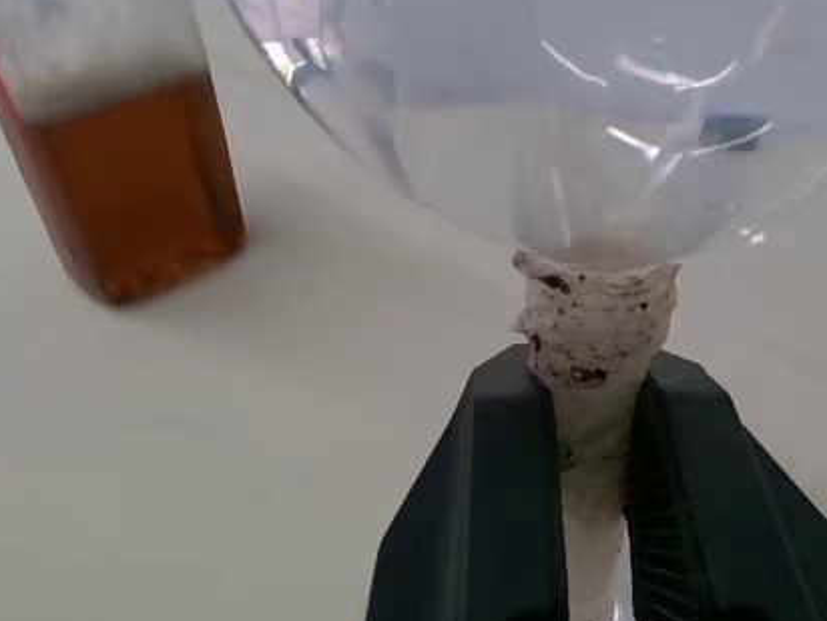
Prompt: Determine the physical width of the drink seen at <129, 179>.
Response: roughly 0.056 m

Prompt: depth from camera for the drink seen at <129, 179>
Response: roughly 0.236 m

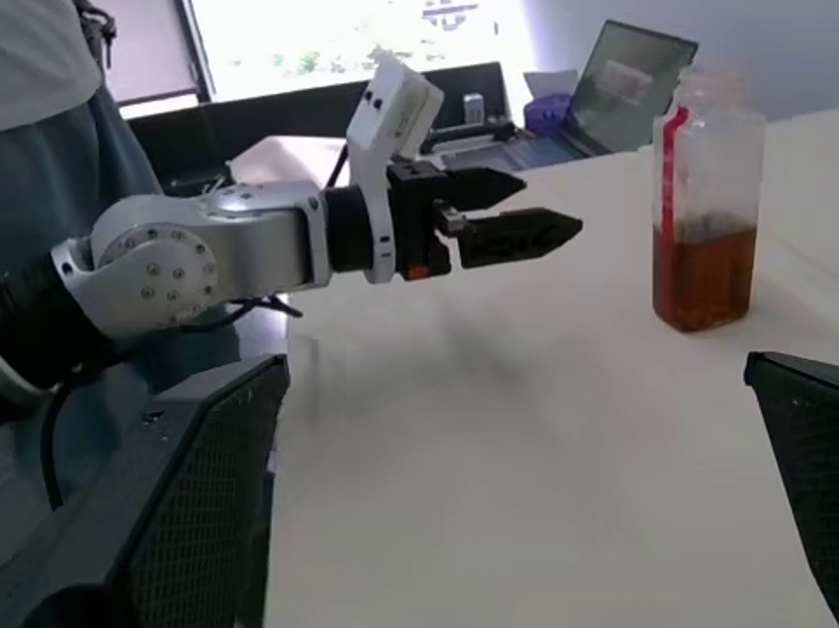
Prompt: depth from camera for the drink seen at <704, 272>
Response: roughly 0.413 m

